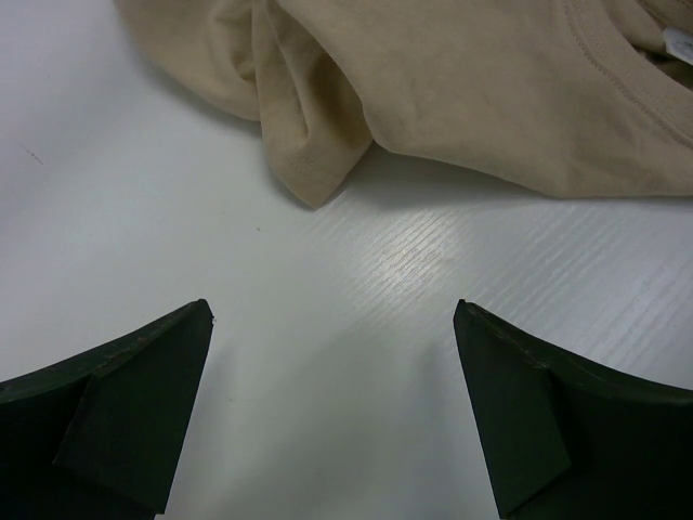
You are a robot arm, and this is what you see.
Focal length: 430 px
[request] The t-shirt near (x=487, y=87) — depth?
1: 110 mm 2: 441 mm 3: 175 mm 4: 278 mm
[reply] 3
[request] depth from camera for the white worktop near (x=357, y=260)
1: 139 mm 2: 200 mm
[reply] 2
[request] I need to know which of the spot at pixel (x=439, y=122) and the spot at pixel (x=601, y=200) is farther from the camera.
1: the spot at pixel (x=601, y=200) 2: the spot at pixel (x=439, y=122)
[reply] 1
[request] I want to know how far the spot at pixel (x=514, y=191) is from the camera.
1: 95 mm 2: 205 mm 3: 445 mm
[reply] 2
[request] Looking at this photo, what's the depth of the spot at pixel (x=366, y=504)?
1: 39 mm 2: 176 mm 3: 374 mm 4: 83 mm
[reply] 2
[request] Between the spot at pixel (x=625, y=309) and the t-shirt near (x=487, y=87), how far is it?
1: 117 mm 2: 383 mm 3: 212 mm 4: 694 mm
[reply] 1
